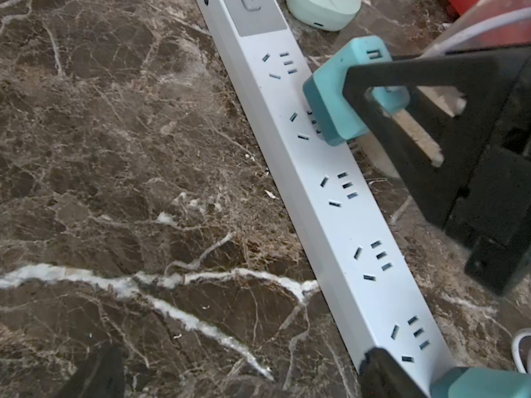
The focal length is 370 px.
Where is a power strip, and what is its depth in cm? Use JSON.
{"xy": [373, 295], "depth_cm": 20.3}
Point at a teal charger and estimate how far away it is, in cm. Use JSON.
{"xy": [336, 116], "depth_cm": 20.0}
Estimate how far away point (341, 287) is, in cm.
20.7
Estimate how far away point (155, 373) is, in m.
0.18
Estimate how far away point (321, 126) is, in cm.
21.3
